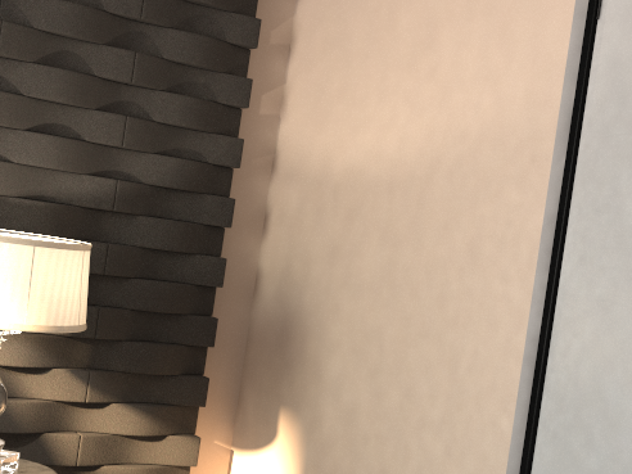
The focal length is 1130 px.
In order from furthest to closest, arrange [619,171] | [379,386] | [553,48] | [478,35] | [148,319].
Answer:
[148,319], [379,386], [478,35], [553,48], [619,171]

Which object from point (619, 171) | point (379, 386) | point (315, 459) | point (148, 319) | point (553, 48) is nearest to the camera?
point (619, 171)

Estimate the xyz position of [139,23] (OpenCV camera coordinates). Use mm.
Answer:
(-540, -663, 3645)

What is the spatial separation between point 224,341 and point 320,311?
20.2 inches

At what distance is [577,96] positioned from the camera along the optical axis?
268 centimetres

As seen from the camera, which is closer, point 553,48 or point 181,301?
point 553,48

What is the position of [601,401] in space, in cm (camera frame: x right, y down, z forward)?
(64, 37, 249)

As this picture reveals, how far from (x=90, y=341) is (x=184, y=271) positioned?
365mm

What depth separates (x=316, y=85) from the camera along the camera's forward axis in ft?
12.3

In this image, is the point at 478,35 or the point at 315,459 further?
the point at 315,459

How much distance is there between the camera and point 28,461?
3.27 m

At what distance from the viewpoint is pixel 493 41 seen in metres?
2.93

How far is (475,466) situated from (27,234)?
1417 millimetres

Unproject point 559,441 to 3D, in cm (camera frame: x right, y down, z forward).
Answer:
(57, 48, 259)

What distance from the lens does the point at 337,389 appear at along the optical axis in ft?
11.1

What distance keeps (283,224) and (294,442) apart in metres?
0.74

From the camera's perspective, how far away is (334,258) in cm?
351

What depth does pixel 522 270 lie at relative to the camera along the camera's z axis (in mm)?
2711

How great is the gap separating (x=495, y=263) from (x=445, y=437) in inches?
18.7

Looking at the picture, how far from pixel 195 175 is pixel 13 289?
984mm

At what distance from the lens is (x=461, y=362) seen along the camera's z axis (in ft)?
9.44

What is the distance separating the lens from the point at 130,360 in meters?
3.67
